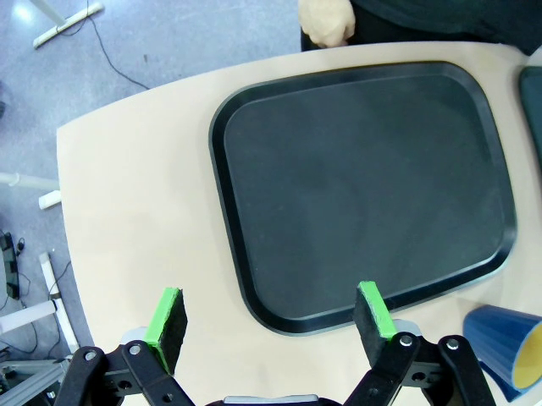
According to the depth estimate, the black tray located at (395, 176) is 31.2cm from the camera.
